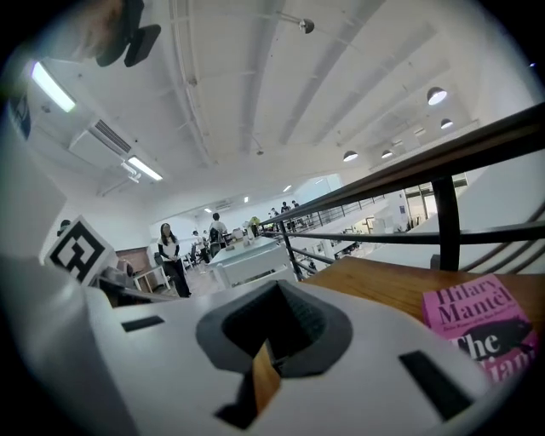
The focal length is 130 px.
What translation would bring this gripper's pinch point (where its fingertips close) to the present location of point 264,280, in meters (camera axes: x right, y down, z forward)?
(-0.060, 0.277, 0.510)

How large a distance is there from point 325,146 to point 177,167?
5.086 m

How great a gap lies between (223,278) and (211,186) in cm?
375.5

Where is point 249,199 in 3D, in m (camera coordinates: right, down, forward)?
(-1.092, -0.654, 4.848)

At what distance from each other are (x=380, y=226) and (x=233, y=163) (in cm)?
610.1

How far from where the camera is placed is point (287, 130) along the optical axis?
3.434 m

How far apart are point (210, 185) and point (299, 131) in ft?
10.514

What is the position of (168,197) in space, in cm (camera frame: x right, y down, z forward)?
(-345.0, -61.6, 330.9)

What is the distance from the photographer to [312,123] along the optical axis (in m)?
3.257

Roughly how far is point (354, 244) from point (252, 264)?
492.5cm

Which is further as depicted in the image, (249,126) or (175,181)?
(175,181)

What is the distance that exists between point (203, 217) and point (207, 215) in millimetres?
162

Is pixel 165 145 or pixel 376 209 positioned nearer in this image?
pixel 165 145

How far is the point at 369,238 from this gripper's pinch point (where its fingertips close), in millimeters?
527

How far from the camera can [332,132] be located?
146.01 inches

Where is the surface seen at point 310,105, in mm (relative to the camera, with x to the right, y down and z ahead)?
(834, -2825, 2588)

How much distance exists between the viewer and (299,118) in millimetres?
2958

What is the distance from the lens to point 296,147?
414.2cm

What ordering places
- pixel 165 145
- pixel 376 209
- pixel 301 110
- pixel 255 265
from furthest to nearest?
1. pixel 376 209
2. pixel 301 110
3. pixel 165 145
4. pixel 255 265

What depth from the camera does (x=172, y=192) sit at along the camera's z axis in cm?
333.5

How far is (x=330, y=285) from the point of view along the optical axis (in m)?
0.350

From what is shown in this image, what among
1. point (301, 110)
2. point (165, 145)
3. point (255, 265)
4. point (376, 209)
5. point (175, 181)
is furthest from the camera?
point (376, 209)

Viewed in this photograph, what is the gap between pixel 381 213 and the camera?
4.561 meters

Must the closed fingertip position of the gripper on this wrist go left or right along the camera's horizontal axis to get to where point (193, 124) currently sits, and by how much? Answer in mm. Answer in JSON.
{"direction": "left", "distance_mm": 1663}

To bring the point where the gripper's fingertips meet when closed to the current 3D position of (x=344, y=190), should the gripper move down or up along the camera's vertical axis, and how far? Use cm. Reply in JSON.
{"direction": "up", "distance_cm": 16.2}

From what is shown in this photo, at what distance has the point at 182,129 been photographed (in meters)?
2.071
